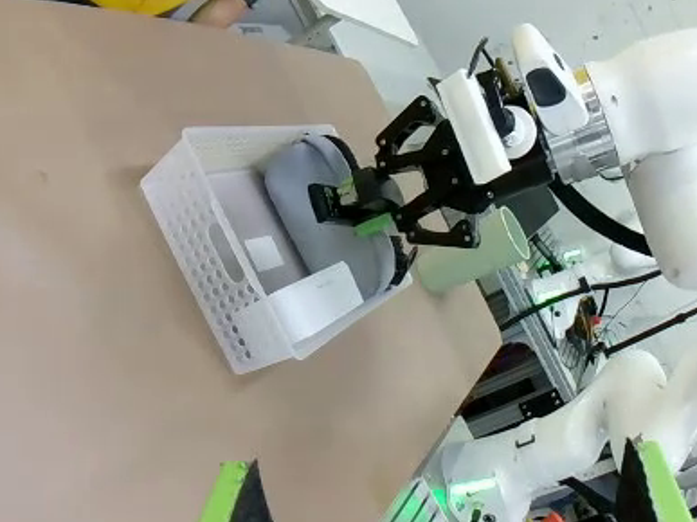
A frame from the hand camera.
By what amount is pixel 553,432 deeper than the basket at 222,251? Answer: 43.4 centimeters.
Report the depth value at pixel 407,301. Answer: 91.0 centimeters.
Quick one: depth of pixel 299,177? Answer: 70.4 centimeters.
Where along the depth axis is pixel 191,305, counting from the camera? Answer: 55.4 centimeters.
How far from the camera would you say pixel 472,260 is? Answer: 95.9 centimeters.
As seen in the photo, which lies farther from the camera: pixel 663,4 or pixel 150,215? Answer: Pixel 663,4.
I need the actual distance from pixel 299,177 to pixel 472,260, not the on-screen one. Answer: 35.9 centimeters.
